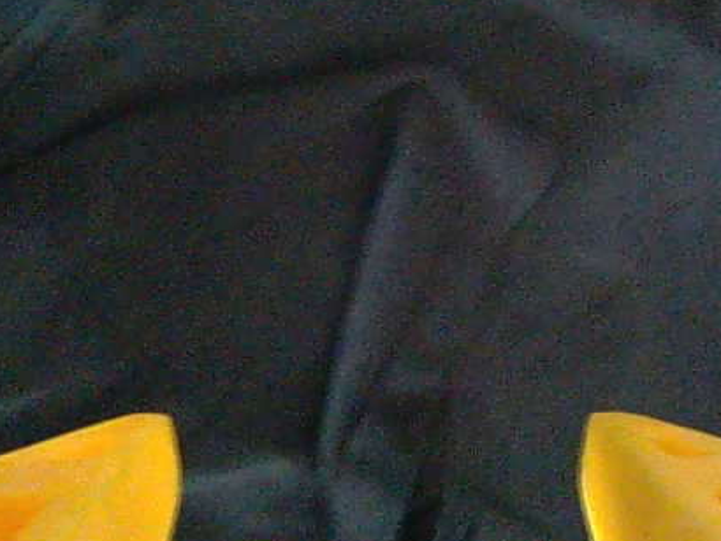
whats the distance gripper tips -> the black cloth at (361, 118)
In cm, please.
Answer: About 14.6cm.
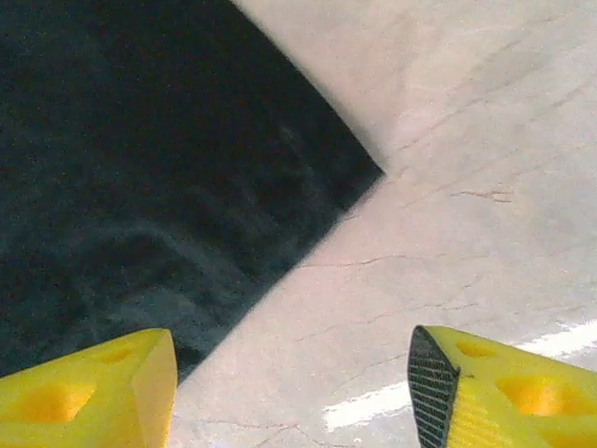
whats the distance gripper tips -> the black cloth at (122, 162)
In cm, please.
Answer: About 16.6cm.
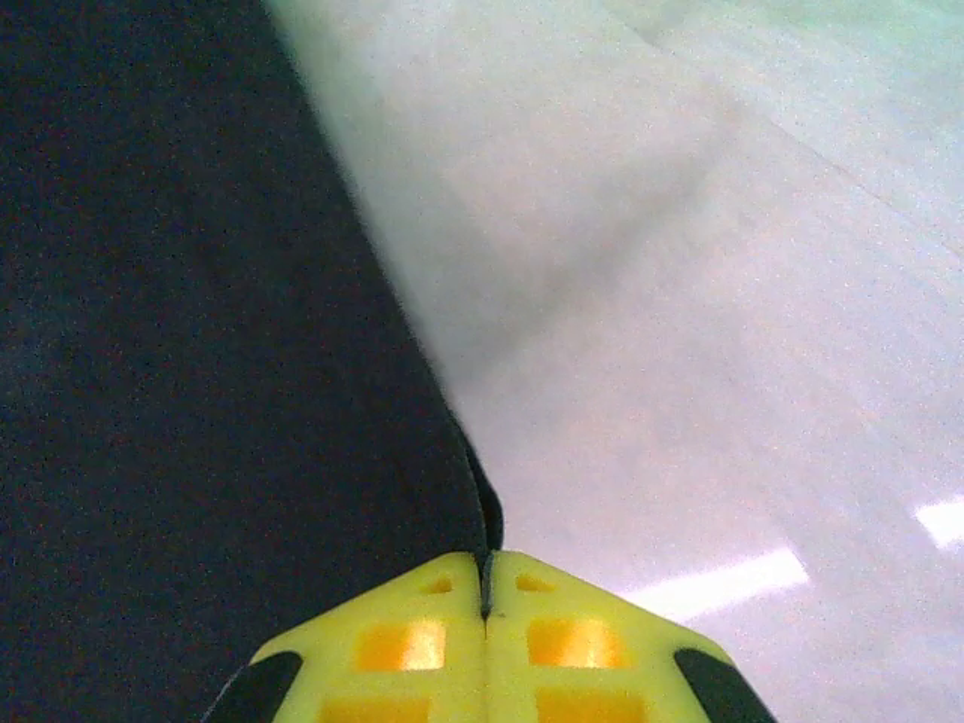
whats the distance gripper tips -> the black cloth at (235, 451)
In cm, please.
Answer: About 10.0cm.
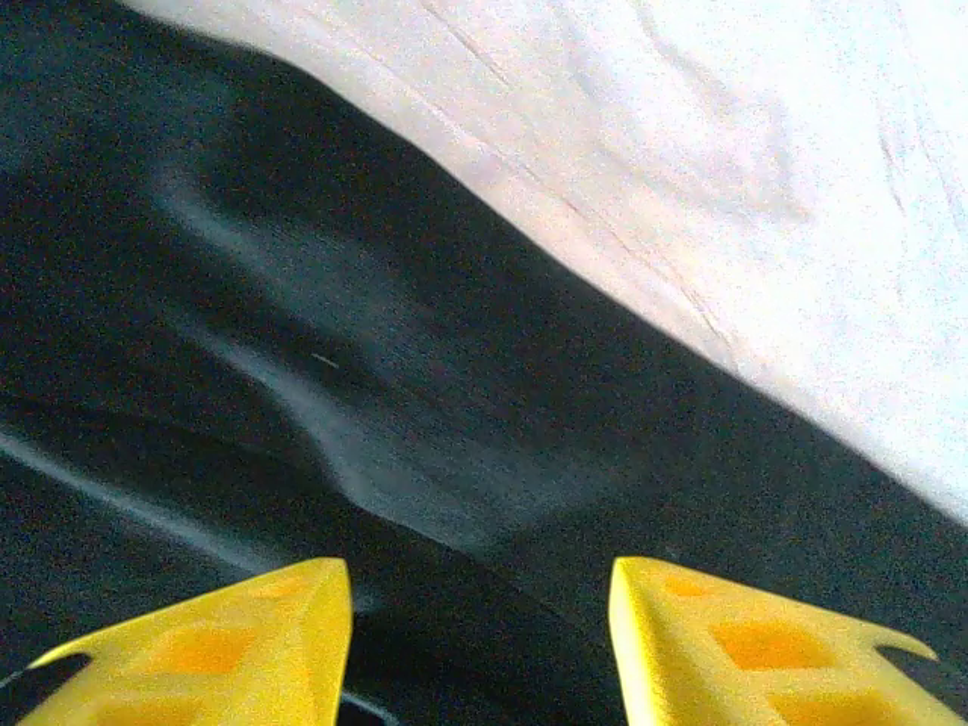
whats the distance gripper tips -> the black cloth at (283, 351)
In cm, please.
Answer: About 6.4cm.
